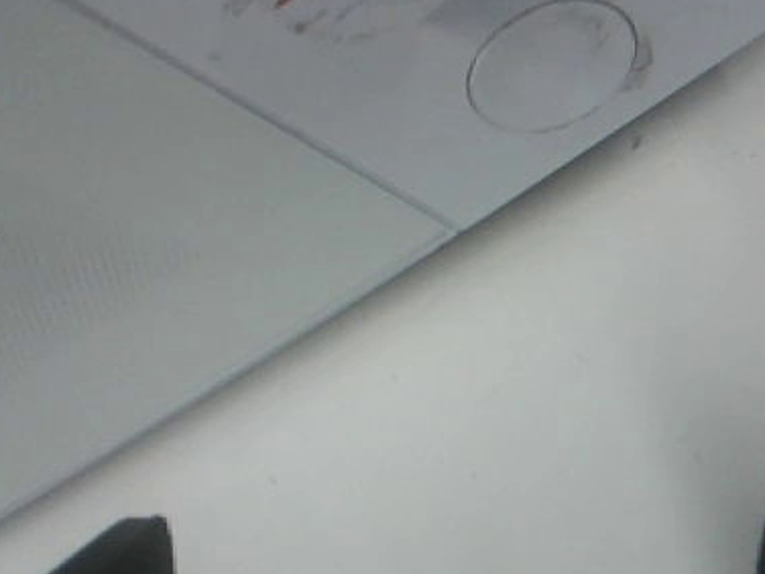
Ignore everything else; how wide is the round button seen at (556, 62)?
Answer:
3.5 centimetres.
How far does the round button seen at (556, 62) lie from the point of view of this shot?
Answer:
20.5 centimetres.
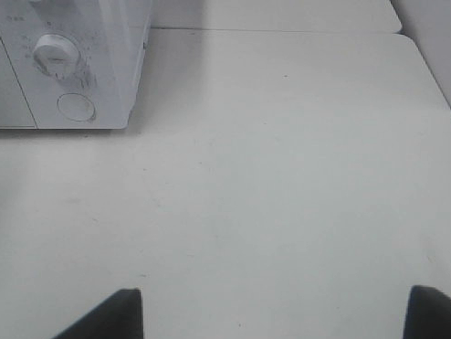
How far does the round button seen at (75, 105) lie from the point of view of this shot?
Answer:
47.2 centimetres.
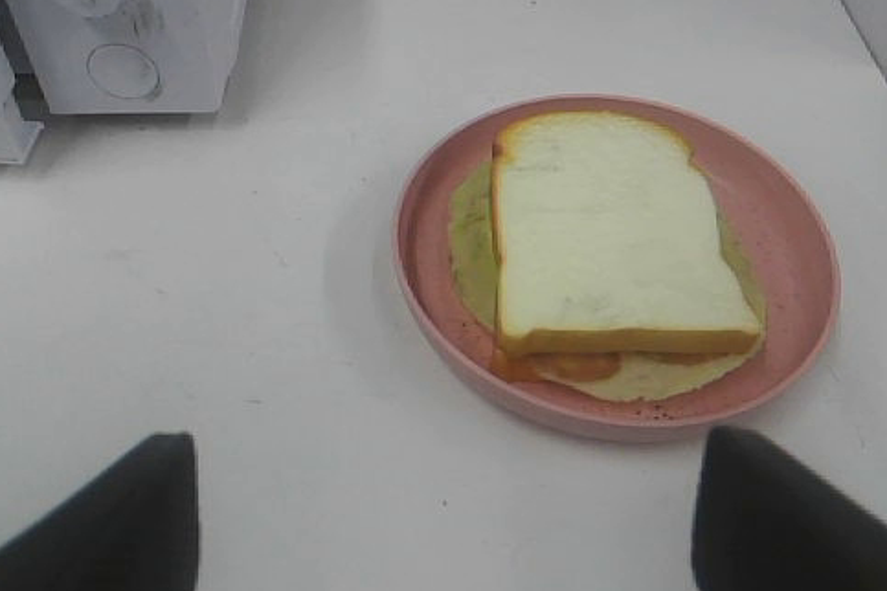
How far does the pink plate seen at (772, 215) lie from the point of view of this shot?
Answer:
46.5 centimetres.
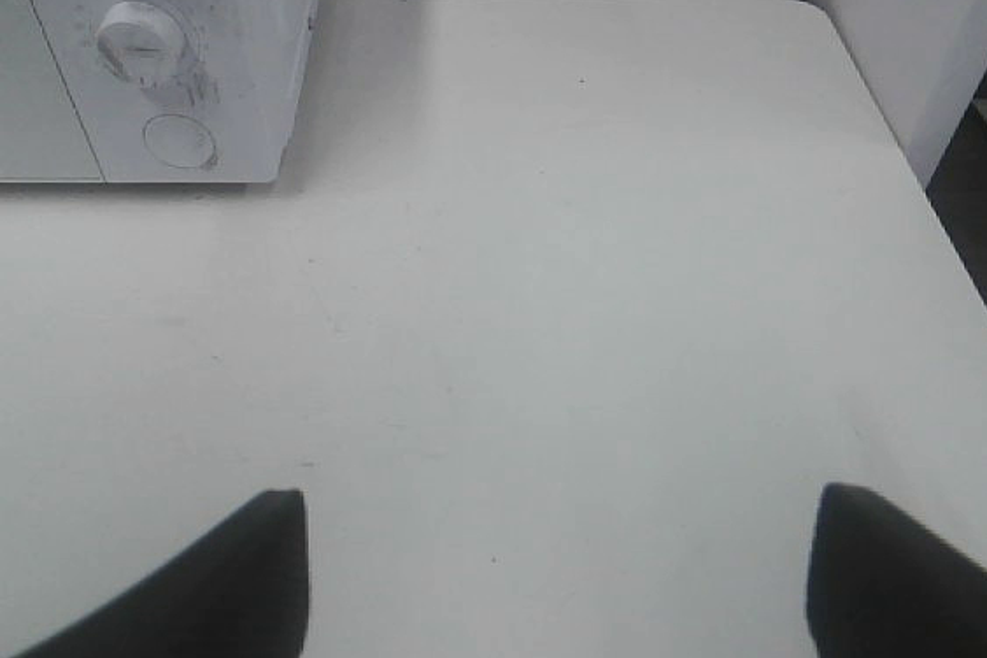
How far does the round button seen at (177, 141) lie from the point of view of this shot?
Answer:
47.3 centimetres.
